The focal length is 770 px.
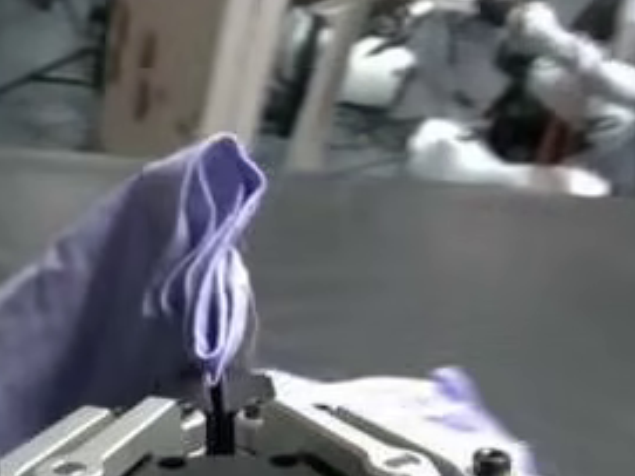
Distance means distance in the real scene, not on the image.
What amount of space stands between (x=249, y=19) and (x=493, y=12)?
0.695 metres

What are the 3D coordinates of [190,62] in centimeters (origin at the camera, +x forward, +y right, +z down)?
(146.9, -24.8, -34.2)

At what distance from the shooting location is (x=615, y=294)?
2.264 ft

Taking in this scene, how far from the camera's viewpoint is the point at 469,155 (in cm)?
231.5

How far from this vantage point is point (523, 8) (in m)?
1.793

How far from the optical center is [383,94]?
3.153 m

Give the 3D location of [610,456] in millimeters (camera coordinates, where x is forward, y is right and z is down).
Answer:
(510, 173, 131)

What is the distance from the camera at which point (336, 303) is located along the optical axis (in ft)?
1.810

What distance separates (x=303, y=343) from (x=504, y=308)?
0.188 meters

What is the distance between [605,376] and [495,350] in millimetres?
82

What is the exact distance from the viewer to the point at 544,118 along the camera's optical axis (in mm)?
2362

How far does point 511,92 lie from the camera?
2.485 metres

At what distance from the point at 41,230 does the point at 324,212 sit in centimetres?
24.4

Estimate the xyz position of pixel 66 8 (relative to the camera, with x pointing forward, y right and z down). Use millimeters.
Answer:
(3277, -1122, -1029)

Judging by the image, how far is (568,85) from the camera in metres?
2.165

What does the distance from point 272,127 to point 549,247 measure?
2104 mm

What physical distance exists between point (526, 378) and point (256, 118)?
1.001m

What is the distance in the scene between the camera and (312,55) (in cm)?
257.0
